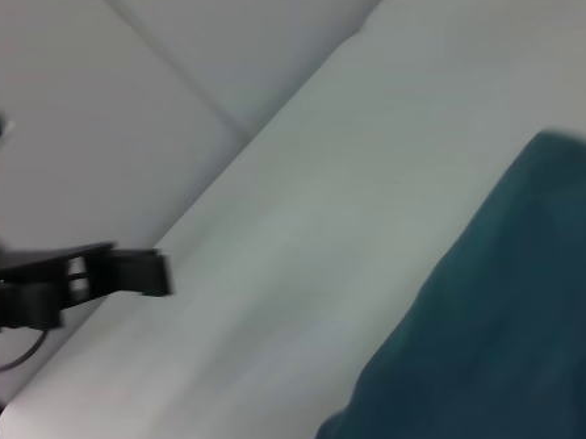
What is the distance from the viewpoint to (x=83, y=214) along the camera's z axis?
33.21 inches

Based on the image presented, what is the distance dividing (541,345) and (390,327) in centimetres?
11.3

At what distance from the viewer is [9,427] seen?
792mm

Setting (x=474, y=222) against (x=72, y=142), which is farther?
(x=72, y=142)

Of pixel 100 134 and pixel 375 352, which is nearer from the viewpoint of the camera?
pixel 375 352

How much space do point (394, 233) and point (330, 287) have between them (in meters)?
0.06

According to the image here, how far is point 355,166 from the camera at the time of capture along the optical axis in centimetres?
67.2

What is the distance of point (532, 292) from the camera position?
423mm

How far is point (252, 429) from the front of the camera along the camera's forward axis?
1.679ft

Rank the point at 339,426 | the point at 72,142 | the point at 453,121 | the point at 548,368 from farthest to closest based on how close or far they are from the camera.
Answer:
the point at 72,142 → the point at 453,121 → the point at 339,426 → the point at 548,368

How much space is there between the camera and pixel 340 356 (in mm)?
501

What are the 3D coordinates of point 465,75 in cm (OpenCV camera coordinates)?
(14.2, -11.8, 65.2)

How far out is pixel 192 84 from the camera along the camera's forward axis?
860 mm

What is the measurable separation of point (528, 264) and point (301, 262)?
0.725 feet

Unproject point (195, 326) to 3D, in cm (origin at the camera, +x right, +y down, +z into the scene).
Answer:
(-8.2, 9.0, 66.9)

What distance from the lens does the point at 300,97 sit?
88.2 centimetres

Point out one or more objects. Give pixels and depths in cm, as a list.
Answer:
- blue shirt (549,359): 38.6 cm

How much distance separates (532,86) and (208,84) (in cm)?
40.4
